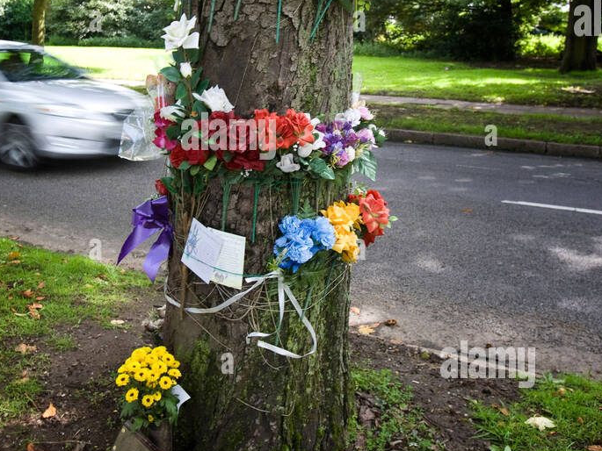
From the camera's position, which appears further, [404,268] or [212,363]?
[404,268]

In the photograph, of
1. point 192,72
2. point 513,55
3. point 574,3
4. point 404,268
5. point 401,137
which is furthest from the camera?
point 513,55

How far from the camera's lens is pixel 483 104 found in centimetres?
1599

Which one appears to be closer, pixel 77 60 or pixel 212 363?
pixel 212 363

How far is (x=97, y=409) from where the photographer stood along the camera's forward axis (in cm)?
321

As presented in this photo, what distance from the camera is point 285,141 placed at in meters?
2.48

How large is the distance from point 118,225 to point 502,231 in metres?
3.79

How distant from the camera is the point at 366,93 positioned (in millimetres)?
17507

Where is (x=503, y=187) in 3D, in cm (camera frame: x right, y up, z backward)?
(255, 51, -872)

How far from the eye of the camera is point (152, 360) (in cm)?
265

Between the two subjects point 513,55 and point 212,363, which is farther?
point 513,55

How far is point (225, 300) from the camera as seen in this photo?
8.97ft

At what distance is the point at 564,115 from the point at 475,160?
4843 mm

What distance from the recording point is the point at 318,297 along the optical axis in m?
2.83

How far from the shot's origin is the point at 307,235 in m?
2.63

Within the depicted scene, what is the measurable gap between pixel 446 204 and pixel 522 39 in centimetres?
2913

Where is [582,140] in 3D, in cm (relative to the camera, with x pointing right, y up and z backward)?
(470, 146, -1163)

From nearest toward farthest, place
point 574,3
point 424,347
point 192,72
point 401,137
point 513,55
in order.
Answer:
point 192,72 → point 424,347 → point 401,137 → point 574,3 → point 513,55

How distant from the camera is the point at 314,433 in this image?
9.64ft

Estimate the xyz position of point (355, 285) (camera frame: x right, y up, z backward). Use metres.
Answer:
(0.40, -0.45, -5.19)

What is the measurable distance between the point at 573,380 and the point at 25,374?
117 inches

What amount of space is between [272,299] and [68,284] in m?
2.42

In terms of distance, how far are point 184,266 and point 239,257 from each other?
299 millimetres
